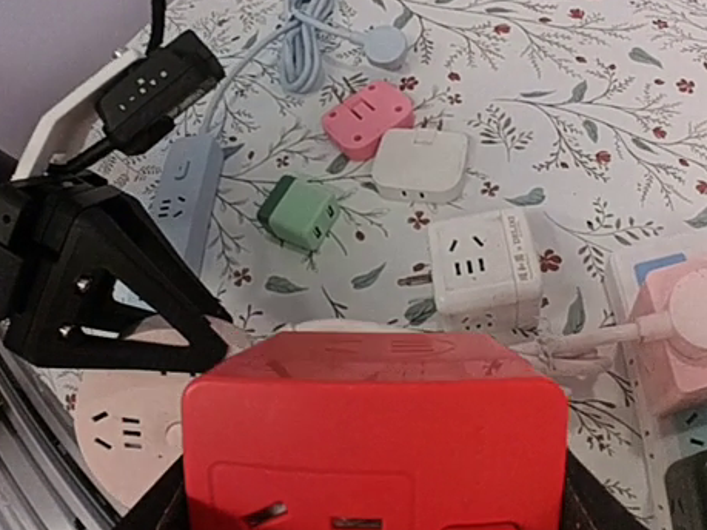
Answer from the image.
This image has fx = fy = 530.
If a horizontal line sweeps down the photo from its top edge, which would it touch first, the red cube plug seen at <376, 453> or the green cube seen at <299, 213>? the green cube
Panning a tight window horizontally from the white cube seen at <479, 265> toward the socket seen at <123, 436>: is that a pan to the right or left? left
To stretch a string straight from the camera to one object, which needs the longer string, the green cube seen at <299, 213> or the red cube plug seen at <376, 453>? the green cube
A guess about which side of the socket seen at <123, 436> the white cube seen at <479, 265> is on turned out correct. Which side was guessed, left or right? right
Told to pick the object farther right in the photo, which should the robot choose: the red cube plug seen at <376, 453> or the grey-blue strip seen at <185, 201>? the red cube plug
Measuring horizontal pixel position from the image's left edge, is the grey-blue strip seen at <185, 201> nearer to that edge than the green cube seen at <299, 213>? yes
